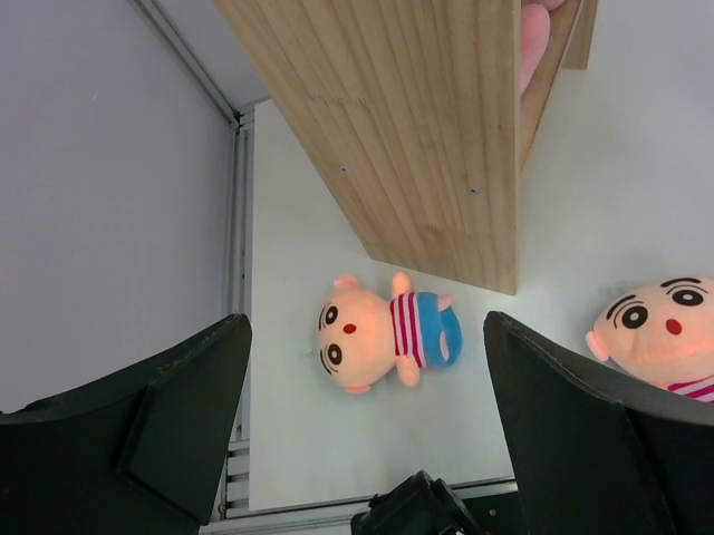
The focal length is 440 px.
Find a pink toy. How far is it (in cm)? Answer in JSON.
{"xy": [529, 33], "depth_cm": 32.4}
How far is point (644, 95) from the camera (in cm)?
59.7
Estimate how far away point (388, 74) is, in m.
0.290
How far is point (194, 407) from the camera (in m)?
0.102
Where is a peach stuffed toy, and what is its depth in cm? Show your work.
Location: (370, 334)
Edges: (318, 335), (459, 329)
Apparent size = sqrt((459 - 318)^2 + (335 - 329)^2) = 141 px
Physical size ≈ 16.0 cm
Distance from the camera = focal length * physical size / apparent size = 440 * 16.0 / 141 = 49.9 cm
